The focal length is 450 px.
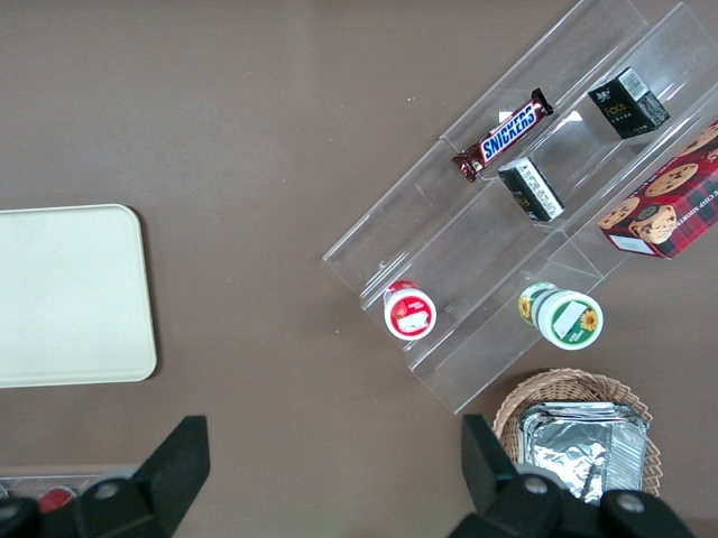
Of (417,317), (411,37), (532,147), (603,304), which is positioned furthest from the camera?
(603,304)

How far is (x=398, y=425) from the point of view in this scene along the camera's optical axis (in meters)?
0.645

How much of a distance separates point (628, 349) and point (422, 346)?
0.994 ft

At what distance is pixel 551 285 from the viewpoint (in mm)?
432

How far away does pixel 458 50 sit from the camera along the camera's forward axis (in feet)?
1.866

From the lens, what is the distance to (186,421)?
13.1 centimetres

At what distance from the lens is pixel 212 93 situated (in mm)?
579

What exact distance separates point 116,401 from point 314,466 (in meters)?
0.301

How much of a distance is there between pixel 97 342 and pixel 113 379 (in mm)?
58

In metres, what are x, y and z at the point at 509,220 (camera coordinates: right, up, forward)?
(0.194, 0.062, 0.601)

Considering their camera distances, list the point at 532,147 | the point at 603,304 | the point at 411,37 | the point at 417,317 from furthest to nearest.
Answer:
the point at 603,304 > the point at 411,37 > the point at 532,147 > the point at 417,317

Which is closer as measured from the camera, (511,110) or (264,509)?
(511,110)

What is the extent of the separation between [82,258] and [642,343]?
78.1 centimetres

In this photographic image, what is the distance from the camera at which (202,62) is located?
0.574 m

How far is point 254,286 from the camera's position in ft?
2.022

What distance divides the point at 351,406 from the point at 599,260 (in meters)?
0.385

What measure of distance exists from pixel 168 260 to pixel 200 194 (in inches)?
4.00

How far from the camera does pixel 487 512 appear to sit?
0.304 ft

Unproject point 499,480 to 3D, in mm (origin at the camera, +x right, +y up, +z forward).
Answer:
(31, -50, 104)

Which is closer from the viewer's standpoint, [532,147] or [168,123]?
[532,147]

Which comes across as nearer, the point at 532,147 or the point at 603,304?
the point at 532,147

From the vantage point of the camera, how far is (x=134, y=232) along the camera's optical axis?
602 mm

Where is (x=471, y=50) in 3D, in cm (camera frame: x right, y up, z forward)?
(13.4, 27.3, 56.9)
